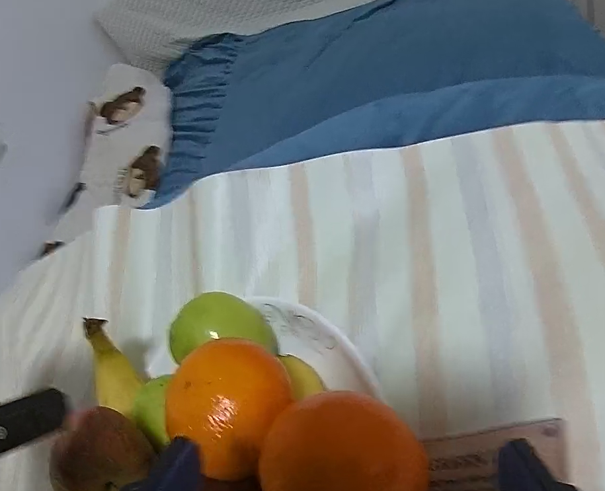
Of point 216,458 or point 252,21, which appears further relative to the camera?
point 252,21

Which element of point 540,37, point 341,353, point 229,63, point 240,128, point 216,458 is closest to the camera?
point 216,458

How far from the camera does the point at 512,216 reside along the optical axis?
0.201m

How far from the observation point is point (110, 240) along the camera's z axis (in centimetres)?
30.2

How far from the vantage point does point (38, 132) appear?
1.056 metres

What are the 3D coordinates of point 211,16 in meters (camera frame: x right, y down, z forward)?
(-0.342, -0.847, 1.300)

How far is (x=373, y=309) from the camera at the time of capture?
0.210 metres

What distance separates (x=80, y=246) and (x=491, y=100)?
1.218 feet

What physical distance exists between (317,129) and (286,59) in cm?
94.1

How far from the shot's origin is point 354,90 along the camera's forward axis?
2.925ft

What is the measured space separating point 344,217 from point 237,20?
1.350 meters

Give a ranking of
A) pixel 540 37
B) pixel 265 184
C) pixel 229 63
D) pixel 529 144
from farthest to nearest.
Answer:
pixel 229 63
pixel 540 37
pixel 265 184
pixel 529 144

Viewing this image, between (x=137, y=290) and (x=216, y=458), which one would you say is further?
(x=137, y=290)

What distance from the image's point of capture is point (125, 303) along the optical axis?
28.5cm

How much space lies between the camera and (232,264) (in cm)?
26.9

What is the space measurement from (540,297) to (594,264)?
0.033m

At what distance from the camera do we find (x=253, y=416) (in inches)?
5.76

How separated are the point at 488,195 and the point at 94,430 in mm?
242

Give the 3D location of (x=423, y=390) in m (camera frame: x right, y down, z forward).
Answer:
(0.054, 0.064, 0.168)

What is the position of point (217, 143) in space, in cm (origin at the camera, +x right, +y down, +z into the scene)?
(-21.9, -26.6, 101.6)

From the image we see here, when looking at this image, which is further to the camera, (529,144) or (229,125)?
(229,125)

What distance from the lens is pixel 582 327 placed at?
0.143m

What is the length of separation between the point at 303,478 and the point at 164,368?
0.168 metres
